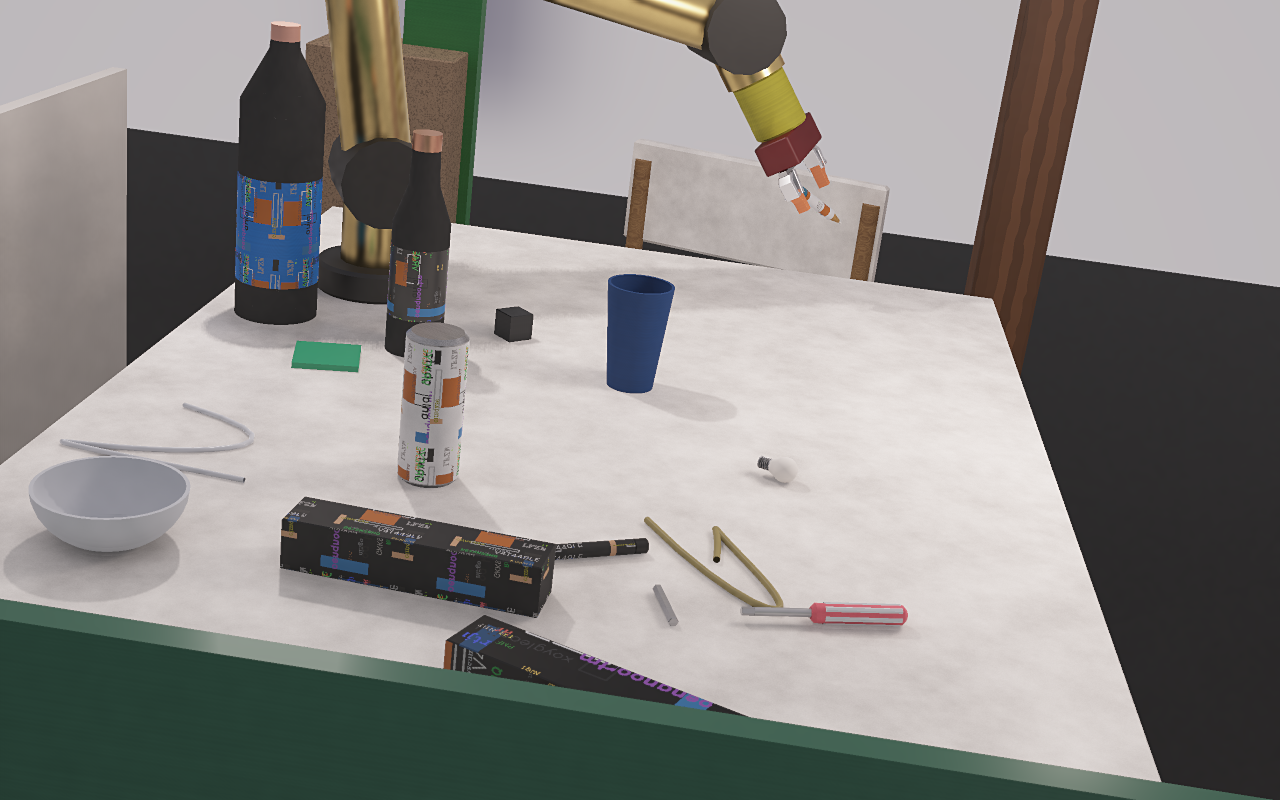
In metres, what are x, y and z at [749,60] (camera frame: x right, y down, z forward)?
(0.131, -0.405, 1.906)

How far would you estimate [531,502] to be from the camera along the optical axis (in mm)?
1359

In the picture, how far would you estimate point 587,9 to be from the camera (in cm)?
183.6

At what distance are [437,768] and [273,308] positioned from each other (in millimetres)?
967

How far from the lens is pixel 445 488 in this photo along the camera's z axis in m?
1.366

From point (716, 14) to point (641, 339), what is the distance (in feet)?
1.572

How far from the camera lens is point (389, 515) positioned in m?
1.208

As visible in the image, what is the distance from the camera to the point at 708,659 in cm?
114.3

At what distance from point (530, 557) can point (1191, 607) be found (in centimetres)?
232.5

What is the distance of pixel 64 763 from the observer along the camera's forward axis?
0.848 meters

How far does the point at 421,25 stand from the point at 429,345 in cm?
300.0

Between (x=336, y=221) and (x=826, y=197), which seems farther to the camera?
(x=826, y=197)

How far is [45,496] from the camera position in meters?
1.207

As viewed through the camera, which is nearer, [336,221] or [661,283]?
[661,283]

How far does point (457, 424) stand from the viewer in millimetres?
1352

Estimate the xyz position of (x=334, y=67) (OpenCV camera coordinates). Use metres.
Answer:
(-0.336, -0.366, 1.757)

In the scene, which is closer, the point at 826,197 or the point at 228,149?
the point at 826,197

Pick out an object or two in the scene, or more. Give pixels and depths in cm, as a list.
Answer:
- bowl [109,498]: 124.5 cm
